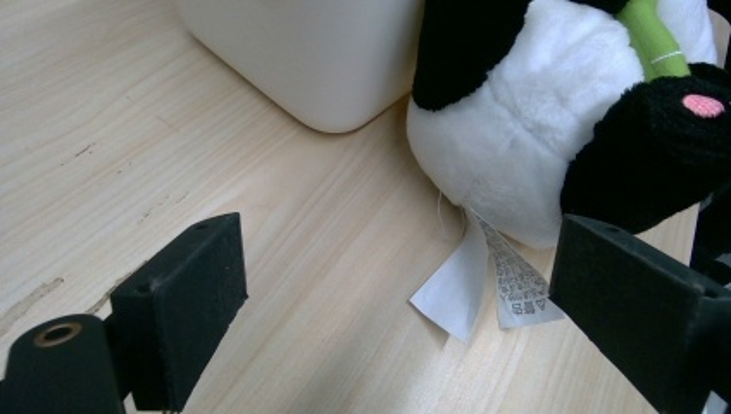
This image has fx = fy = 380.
### Depth of the panda near (519, 145) from the viewer, in millimetres? Format: JSON
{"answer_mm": 173}

### Depth of the spot at pixel (150, 204) from the viewer, in millimetres? Format: JSON
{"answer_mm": 206}

### Depth of the spot at pixel (295, 95) from the viewer, in millimetres? Format: JSON
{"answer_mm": 229}

### Depth of the bin near (318, 52) from the viewer, in millimetres? Format: JSON
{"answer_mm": 196}

### Depth of the spot at pixel (30, 288) from the viewer, in millimetres? Format: JSON
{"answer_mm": 175}

### Depth of the spot at pixel (461, 195) from the viewer, in millimetres? Format: JSON
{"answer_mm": 207}

### please estimate depth for the spot at pixel (254, 69)
In millimetres, please. Format: JSON
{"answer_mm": 241}

### Based on this photo, what's the distance between the bin near (318, 52) and the spot at pixel (254, 69), in millimetres? Format: JSON
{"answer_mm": 65}

